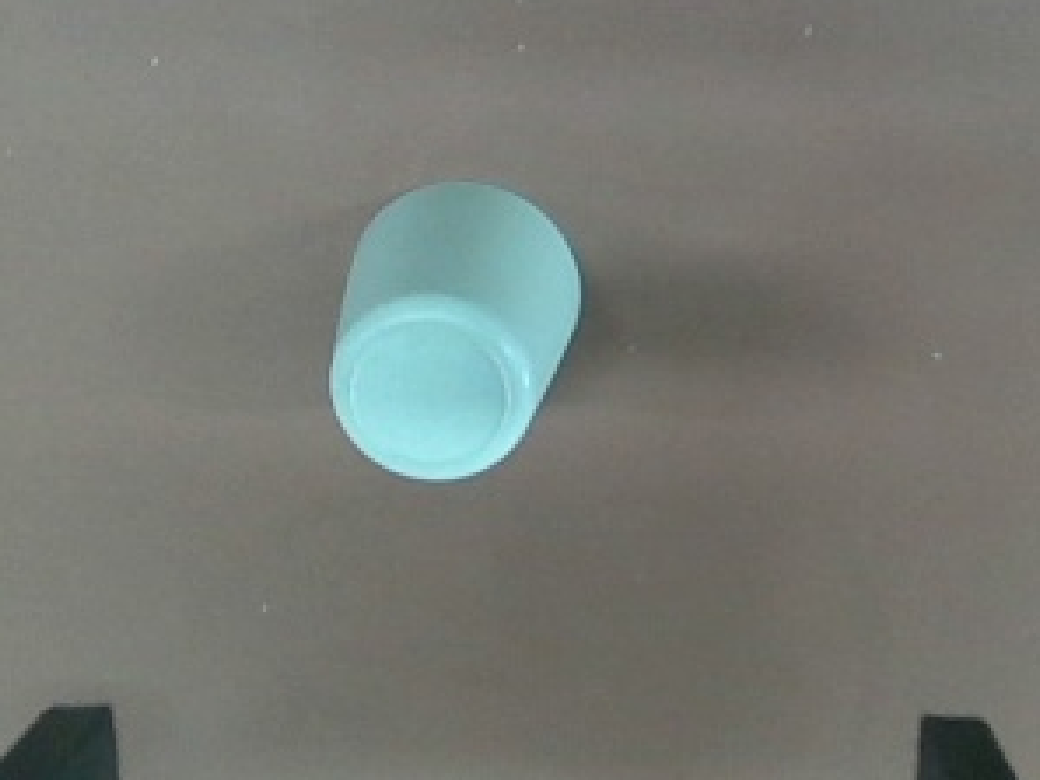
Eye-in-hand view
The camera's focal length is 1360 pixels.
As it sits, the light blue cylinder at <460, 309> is 8.3 centimeters tall.
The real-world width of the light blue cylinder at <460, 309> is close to 6.5 centimeters.
